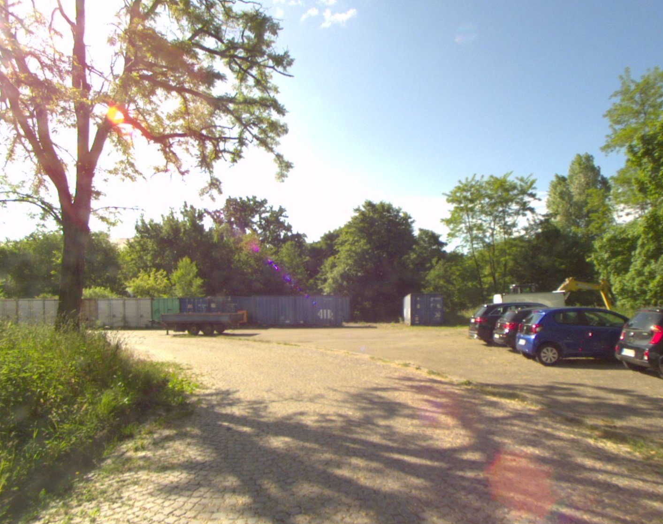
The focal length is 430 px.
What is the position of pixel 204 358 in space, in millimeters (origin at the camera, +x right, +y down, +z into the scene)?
(-4382, 3331, 14376)

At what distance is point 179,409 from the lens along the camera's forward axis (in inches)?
272

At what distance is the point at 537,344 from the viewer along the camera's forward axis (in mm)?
10441

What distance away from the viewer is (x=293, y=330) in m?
29.9

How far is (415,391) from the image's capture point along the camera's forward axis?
830cm

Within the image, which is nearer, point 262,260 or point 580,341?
point 580,341

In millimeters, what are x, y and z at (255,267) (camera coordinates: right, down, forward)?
(-10066, 879, 56420)

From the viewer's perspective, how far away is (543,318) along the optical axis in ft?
35.3

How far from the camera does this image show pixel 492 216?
153ft

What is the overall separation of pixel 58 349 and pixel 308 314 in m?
27.9

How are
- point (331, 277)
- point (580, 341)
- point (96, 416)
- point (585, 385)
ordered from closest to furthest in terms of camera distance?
1. point (96, 416)
2. point (585, 385)
3. point (580, 341)
4. point (331, 277)

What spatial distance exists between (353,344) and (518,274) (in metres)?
31.2

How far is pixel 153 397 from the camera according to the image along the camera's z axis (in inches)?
299

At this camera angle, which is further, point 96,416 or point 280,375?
point 280,375

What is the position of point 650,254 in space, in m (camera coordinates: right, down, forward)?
(19.22, -0.36, 26.01)

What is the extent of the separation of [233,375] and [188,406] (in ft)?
11.0

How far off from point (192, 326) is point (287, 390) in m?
19.8

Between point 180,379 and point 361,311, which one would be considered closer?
point 180,379

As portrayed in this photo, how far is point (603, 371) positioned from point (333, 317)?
25439 mm

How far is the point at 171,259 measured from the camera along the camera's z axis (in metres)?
60.3

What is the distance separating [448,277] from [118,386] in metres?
56.6

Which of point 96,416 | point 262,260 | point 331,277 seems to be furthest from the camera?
point 262,260

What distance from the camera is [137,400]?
256 inches
